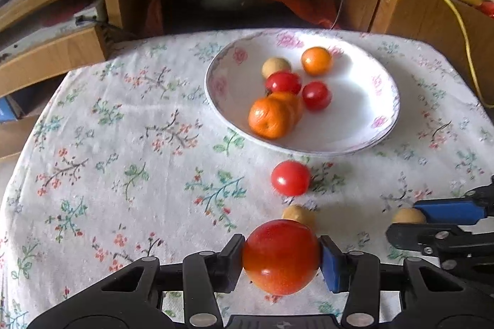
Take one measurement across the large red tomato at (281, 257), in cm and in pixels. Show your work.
Actual size ≈ 4.0 cm
Endpoints: (281, 219), (281, 296)
Apparent size = 296 − 219 = 77 px
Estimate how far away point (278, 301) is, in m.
0.163
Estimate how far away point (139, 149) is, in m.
0.207
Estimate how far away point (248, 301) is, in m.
0.161
